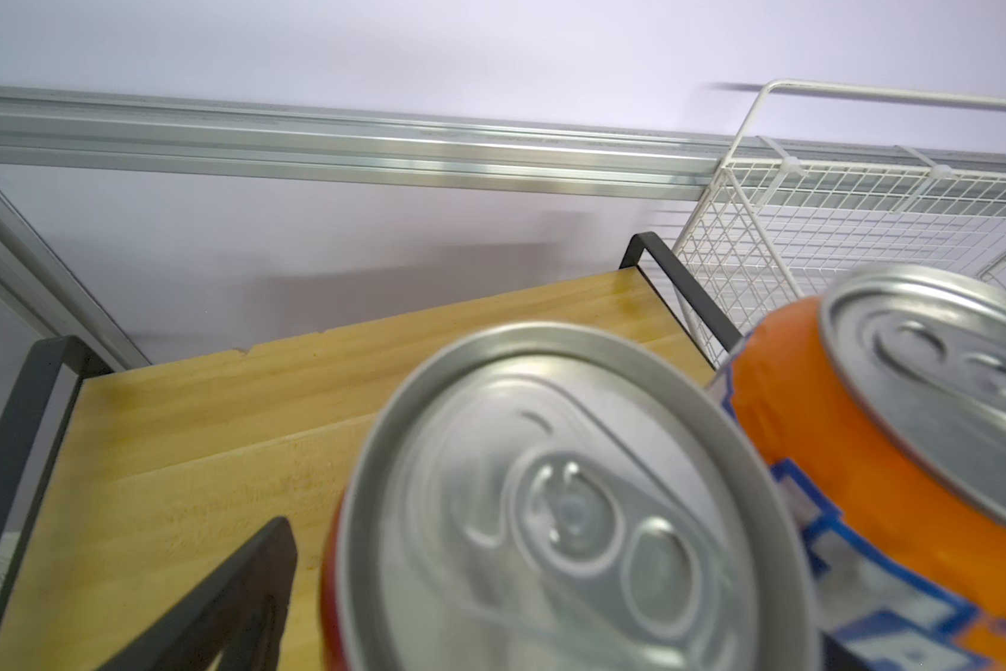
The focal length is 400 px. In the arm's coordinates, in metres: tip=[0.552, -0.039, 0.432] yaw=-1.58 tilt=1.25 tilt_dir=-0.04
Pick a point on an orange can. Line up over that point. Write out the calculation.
Orange can: pixel (857, 448)
Going straight down, the gripper lands at: (473, 607)
Offset right in the image ≈ 0.053 m
Offset up in the image ≈ -0.003 m
Image right, in the arm's axes = (cos(yaw), sin(yaw)) = (cos(-1.58), sin(-1.58)) = (-0.009, -1.000)
Image up, in the arm's axes = (-sin(yaw), cos(yaw)) = (1.000, -0.009)
Move = offset right * image right + offset up * image up = 0.053 * (-0.009, -1.000) + (-0.003) * (1.000, -0.009) = (-0.003, -0.053) m
Target = tip + move = (0.552, -0.039) + (-0.003, -0.053) = (0.549, -0.092) m
Length of the move = sqrt((-0.003)^2 + (-0.053)^2) = 0.053 m
Already lined up (within 0.02 m)? 0.053 >= 0.02, so no
